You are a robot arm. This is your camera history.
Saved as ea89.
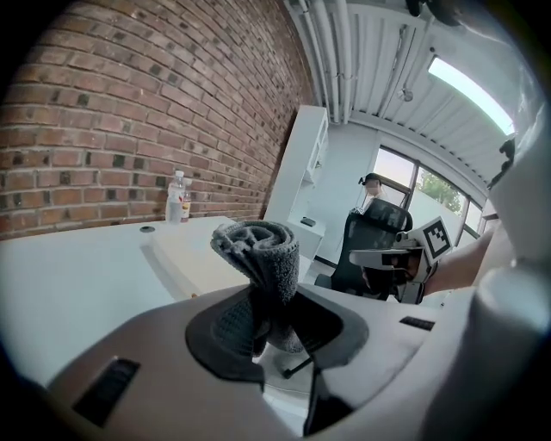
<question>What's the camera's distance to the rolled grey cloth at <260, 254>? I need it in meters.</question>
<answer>about 0.072 m</answer>
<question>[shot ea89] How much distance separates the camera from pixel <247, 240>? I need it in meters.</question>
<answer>about 0.086 m</answer>
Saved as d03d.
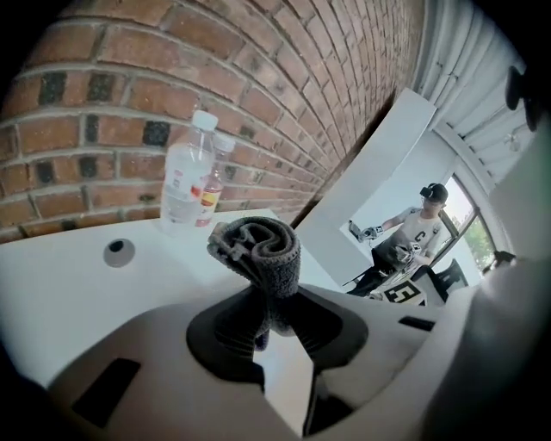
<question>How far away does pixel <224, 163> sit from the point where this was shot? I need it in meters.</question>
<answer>about 0.281 m</answer>
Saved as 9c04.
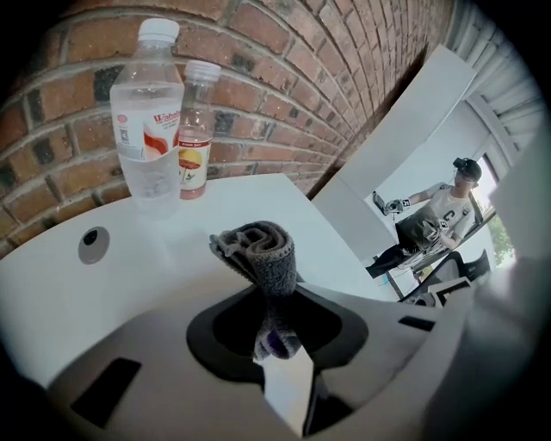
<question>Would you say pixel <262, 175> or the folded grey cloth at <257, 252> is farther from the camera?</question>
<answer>pixel <262, 175></answer>
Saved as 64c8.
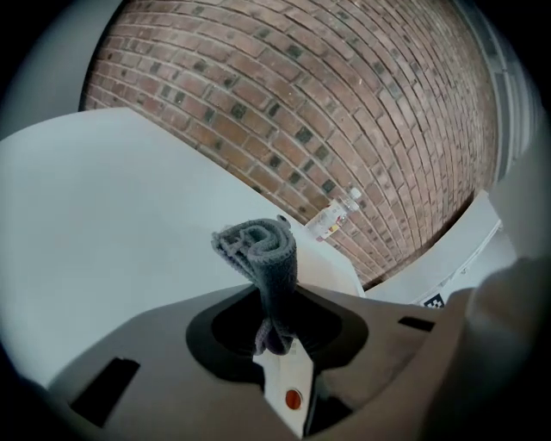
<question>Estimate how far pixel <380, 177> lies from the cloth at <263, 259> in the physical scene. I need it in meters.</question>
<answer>about 0.558 m</answer>
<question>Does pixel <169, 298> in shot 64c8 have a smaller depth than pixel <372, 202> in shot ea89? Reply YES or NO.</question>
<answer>YES</answer>
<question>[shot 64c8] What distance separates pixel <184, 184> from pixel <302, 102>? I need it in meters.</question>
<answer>about 0.372 m</answer>
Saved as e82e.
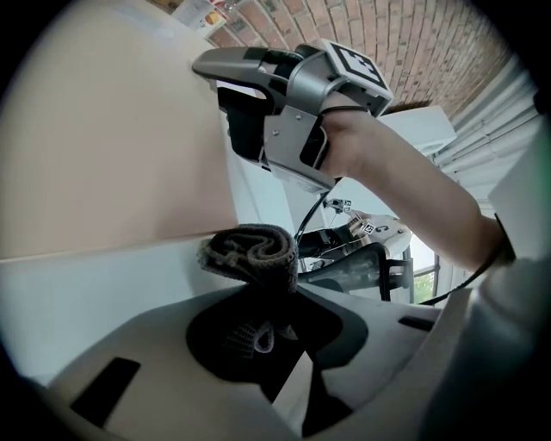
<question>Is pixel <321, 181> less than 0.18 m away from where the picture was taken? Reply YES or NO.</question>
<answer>YES</answer>
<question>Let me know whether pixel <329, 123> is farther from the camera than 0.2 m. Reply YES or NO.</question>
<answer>NO</answer>
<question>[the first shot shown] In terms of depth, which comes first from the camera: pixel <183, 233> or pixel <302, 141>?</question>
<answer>pixel <183, 233></answer>
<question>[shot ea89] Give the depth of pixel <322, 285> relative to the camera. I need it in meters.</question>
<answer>about 0.574 m</answer>
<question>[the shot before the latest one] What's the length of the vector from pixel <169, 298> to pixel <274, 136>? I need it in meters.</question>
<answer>about 0.425 m</answer>
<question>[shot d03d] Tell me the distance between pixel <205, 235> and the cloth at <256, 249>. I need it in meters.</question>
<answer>about 0.245 m</answer>
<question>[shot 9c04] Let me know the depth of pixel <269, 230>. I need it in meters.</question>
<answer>about 0.091 m</answer>
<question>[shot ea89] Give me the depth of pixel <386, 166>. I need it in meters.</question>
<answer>about 1.934 m</answer>
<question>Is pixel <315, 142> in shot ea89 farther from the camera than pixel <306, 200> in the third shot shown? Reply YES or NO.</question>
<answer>YES</answer>
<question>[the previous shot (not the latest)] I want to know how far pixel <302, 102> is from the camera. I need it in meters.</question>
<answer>about 0.283 m</answer>
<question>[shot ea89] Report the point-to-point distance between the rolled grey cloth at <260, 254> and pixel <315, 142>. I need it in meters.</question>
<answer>about 1.282 m</answer>
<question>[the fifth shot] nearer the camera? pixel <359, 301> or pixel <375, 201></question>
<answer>pixel <359, 301></answer>
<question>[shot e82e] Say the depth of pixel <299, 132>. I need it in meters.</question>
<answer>about 0.086 m</answer>
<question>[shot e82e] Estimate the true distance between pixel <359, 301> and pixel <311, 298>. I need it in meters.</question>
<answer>about 0.029 m</answer>
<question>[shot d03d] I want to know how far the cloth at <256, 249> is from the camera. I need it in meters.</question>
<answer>about 0.082 m</answer>
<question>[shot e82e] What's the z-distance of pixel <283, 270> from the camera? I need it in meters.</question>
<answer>about 0.073 m</answer>
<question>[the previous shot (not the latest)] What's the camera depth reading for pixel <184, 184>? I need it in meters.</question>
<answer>about 0.239 m</answer>
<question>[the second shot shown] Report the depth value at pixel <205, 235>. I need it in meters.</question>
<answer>about 0.277 m</answer>
